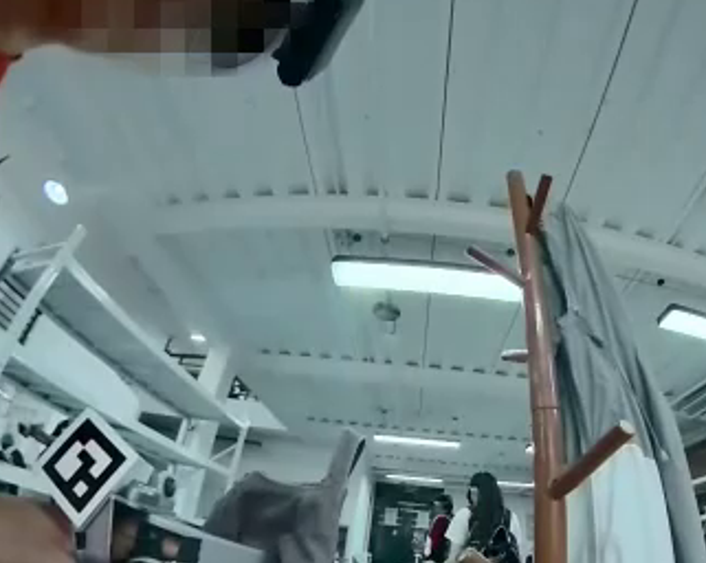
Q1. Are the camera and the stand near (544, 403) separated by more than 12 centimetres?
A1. yes

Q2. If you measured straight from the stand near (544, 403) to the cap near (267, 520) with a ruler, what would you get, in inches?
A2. 10.9

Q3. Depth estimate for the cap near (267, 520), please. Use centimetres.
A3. 19.8

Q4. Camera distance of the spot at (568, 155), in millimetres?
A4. 1477

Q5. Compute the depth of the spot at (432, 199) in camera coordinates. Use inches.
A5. 73.8

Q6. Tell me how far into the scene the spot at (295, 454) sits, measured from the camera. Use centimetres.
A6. 375.2

